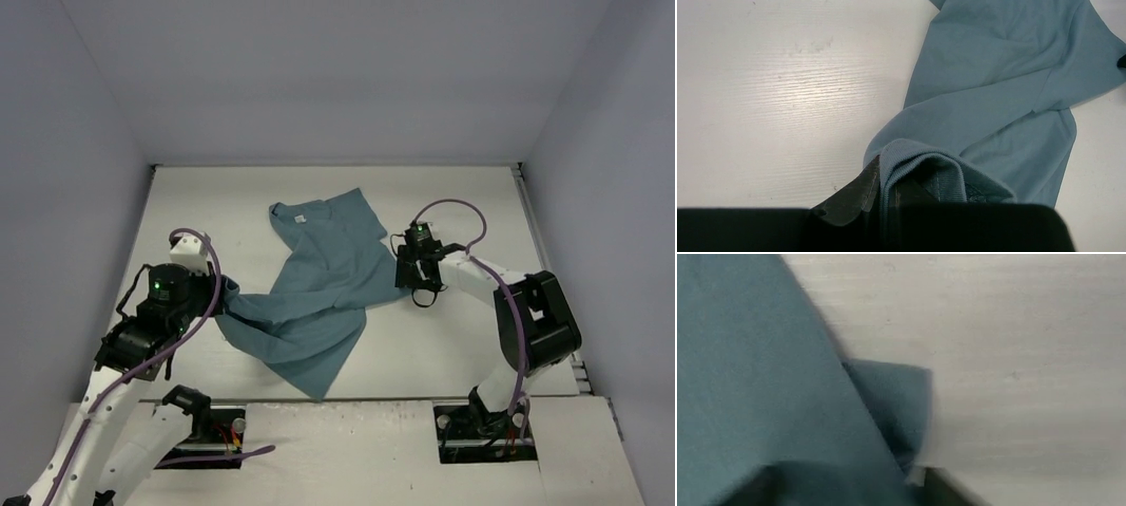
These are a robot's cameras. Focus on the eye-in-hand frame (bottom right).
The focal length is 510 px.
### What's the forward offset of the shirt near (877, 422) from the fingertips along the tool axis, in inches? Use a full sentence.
Measured along the approach axis, the fingertips are short of the shirt near (877, 422) by 0.6 inches.

